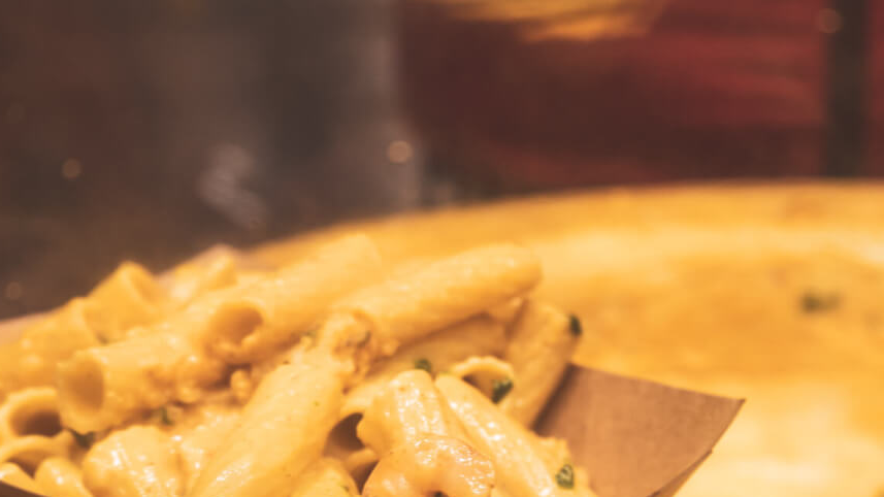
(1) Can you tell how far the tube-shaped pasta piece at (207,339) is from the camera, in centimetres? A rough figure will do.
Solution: 31 cm
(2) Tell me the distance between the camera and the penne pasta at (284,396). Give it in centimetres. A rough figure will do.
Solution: 30 cm
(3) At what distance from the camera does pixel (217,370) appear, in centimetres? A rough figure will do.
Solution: 32 cm
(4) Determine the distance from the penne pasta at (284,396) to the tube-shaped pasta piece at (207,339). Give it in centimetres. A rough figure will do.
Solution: 3 cm
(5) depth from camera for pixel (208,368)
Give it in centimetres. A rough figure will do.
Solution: 31 cm
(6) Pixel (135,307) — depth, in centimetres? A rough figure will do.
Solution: 33 cm
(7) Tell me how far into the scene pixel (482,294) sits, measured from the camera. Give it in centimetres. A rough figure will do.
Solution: 32 cm
